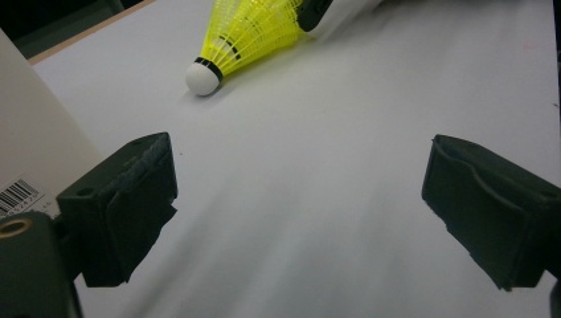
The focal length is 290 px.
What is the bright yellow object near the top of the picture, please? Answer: A shuttlecock
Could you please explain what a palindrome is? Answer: A palindrome is a word or phrase that reads the same forwards and backwards, such as "level".
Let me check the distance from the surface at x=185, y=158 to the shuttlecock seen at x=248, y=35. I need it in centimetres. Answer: ~11.5 cm
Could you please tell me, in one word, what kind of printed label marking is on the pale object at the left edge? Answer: Barcode
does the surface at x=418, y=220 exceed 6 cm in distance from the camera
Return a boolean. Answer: True
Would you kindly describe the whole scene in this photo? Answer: Two dark gripper fingers reach in from the left and right sides over a pale, smooth surface. A bright yellow shuttlecock with a white tip lies near the top, partly next to a dark object. A pale item with a barcode stands at the left edge.
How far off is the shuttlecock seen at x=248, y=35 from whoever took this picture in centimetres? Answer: ~23.2 cm
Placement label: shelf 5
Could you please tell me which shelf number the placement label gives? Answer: Shelf 5
